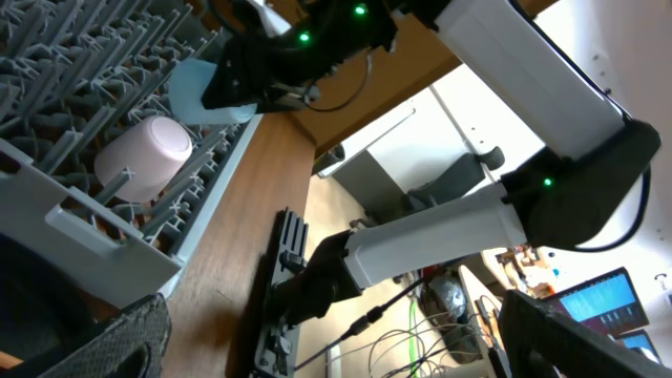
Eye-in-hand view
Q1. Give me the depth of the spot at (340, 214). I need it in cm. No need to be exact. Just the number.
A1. 281

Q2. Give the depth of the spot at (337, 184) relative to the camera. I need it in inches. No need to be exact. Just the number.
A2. 120

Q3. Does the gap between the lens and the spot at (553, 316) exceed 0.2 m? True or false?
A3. false

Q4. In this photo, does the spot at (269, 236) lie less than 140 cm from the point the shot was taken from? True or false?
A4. true

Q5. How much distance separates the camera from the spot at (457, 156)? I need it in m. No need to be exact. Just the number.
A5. 2.75

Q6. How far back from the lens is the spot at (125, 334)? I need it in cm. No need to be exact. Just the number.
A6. 8

